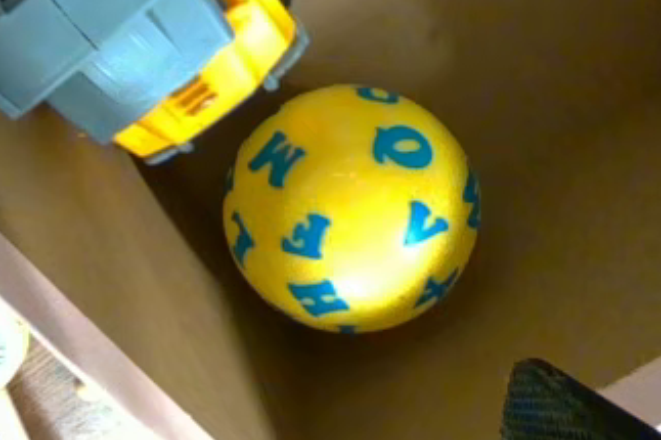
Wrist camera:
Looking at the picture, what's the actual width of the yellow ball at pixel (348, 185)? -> 63 millimetres
